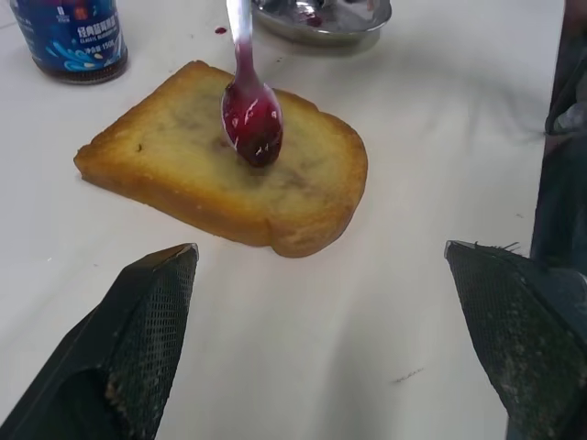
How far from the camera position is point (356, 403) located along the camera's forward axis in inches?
5.45

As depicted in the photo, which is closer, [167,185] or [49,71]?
[167,185]

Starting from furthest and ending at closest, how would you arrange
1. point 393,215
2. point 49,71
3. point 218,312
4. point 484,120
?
point 484,120 > point 49,71 > point 393,215 > point 218,312

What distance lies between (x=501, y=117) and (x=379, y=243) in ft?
0.57

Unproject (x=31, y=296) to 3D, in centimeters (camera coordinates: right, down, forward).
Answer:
(-10.7, 3.0, 14.7)

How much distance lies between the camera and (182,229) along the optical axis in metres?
0.18

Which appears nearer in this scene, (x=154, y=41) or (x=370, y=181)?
(x=370, y=181)

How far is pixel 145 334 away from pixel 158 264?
0.02 metres

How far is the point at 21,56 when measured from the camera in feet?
0.80

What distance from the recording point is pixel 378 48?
0.32 m

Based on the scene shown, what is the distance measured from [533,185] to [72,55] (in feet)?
0.99

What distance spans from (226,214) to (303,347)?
68 millimetres

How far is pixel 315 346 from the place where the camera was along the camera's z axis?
0.15m

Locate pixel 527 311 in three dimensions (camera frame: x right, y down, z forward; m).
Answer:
(0.044, 0.016, 0.068)

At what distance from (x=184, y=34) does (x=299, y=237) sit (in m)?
0.22

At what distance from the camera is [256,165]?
0.587 feet

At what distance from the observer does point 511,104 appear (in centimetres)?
29.3

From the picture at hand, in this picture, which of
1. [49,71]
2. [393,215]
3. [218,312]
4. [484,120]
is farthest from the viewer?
[484,120]

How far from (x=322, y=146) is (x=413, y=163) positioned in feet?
0.22

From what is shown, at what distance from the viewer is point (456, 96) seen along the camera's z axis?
288mm

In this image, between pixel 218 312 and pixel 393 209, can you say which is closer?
pixel 218 312

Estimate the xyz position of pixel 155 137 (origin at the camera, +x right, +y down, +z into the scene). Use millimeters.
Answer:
(-71, -45, 188)

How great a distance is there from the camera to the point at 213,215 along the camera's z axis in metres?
0.17
